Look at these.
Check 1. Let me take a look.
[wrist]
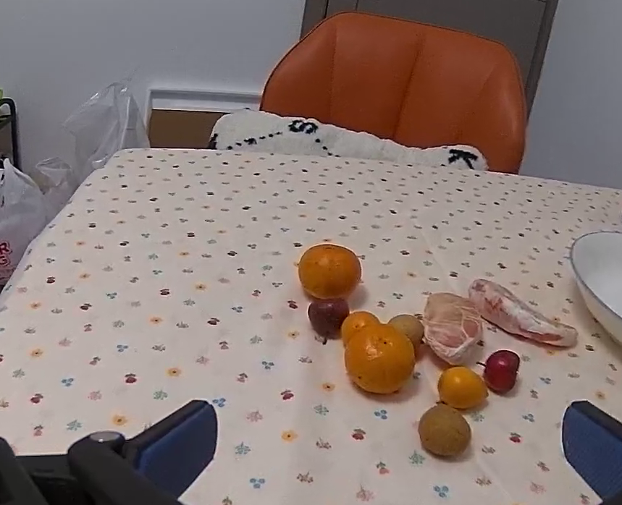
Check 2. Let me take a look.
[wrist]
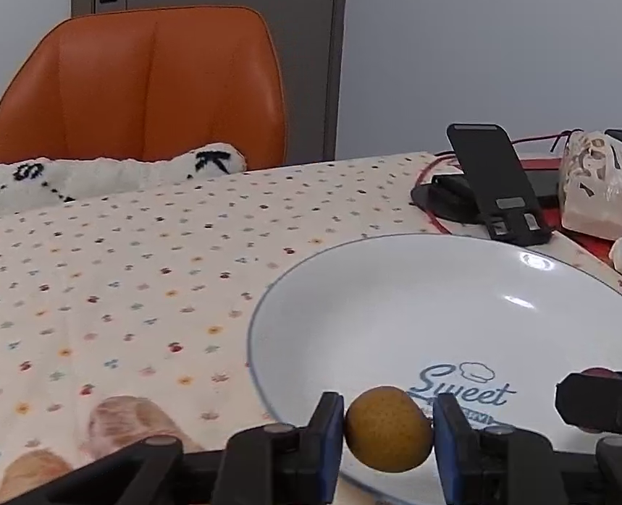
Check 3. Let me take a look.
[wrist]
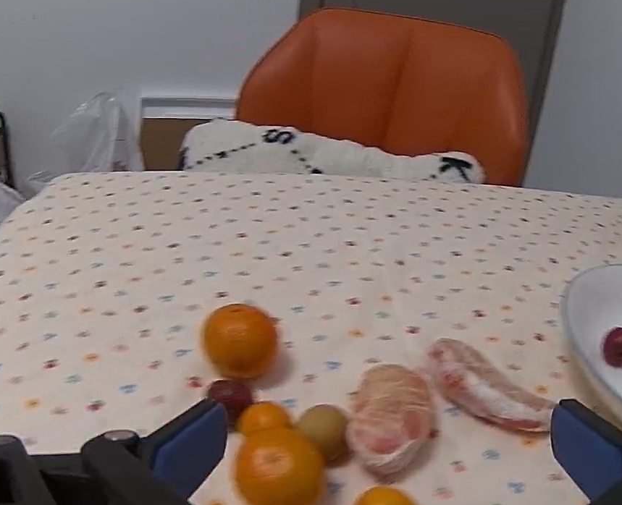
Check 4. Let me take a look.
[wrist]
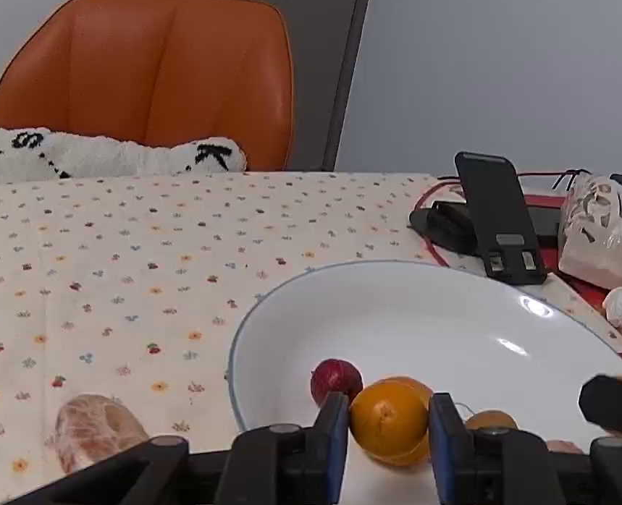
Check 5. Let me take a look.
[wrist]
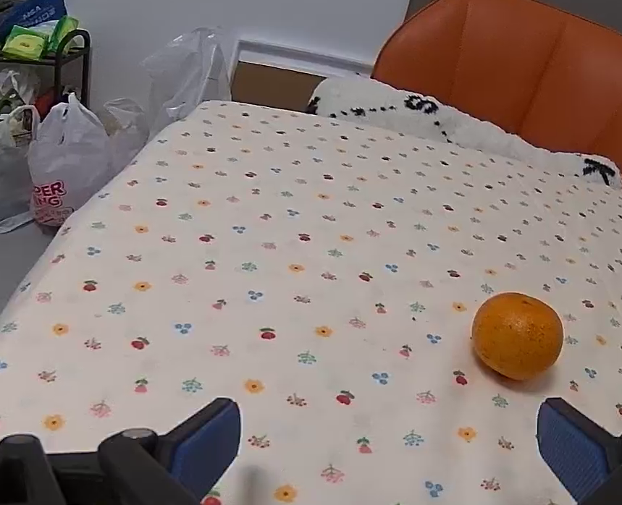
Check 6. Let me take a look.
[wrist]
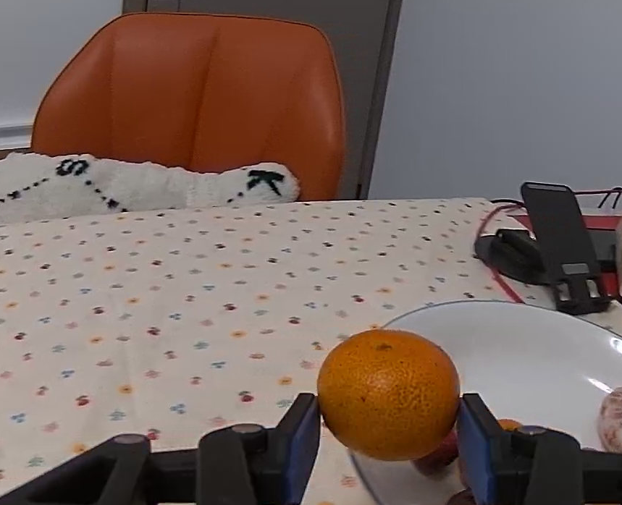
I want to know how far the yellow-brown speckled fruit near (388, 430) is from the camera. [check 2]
The depth of the yellow-brown speckled fruit near (388, 430) is 0.137 metres.
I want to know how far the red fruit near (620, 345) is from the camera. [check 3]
The depth of the red fruit near (620, 345) is 0.297 metres.
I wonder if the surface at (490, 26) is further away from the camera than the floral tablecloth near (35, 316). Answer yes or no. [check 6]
yes
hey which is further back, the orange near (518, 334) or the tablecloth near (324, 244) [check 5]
Ranking the orange near (518, 334) and the tablecloth near (324, 244) by depth, the farther comes out as the tablecloth.
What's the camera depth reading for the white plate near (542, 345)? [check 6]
The z-distance from the camera to the white plate near (542, 345) is 0.298 metres.
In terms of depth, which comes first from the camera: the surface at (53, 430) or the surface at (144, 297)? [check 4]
Of the two, the surface at (53, 430) and the surface at (144, 297), the one nearest the camera is the surface at (53, 430).
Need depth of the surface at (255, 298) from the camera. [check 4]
From the look of it, the surface at (255, 298) is 0.334 metres from the camera.
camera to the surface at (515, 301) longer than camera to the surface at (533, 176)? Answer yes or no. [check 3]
no
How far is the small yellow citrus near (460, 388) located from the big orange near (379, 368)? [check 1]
The big orange near (379, 368) lies at a distance from the small yellow citrus near (460, 388) of about 0.048 metres.
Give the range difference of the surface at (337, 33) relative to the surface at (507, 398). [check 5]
How much farther the surface at (337, 33) is than the surface at (507, 398) from the camera: 1.374 metres.
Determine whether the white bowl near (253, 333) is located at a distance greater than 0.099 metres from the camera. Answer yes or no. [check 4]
yes
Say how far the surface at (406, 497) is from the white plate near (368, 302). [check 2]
Going straight from the surface at (406, 497) to the white plate near (368, 302) covers 0.144 metres.
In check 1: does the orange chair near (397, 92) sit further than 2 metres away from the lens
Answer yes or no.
no
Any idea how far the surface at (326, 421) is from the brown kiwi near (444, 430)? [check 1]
The estimated distance from the brown kiwi near (444, 430) to the surface at (326, 421) is 0.064 metres.
